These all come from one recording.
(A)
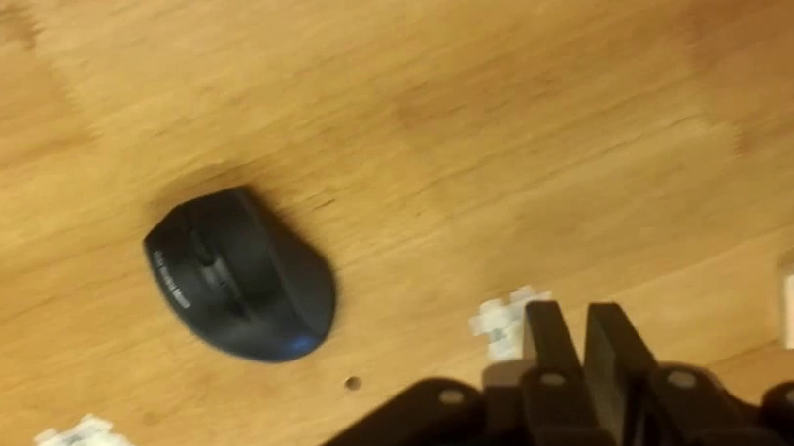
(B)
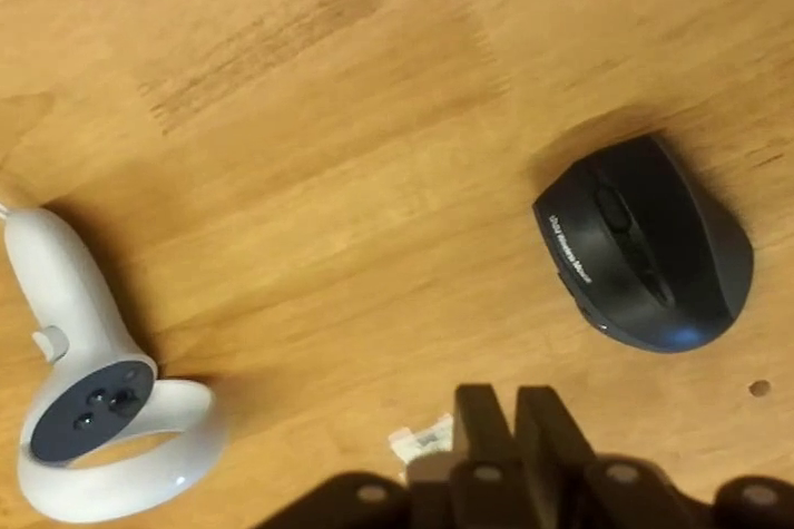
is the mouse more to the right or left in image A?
Left
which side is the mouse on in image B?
Right
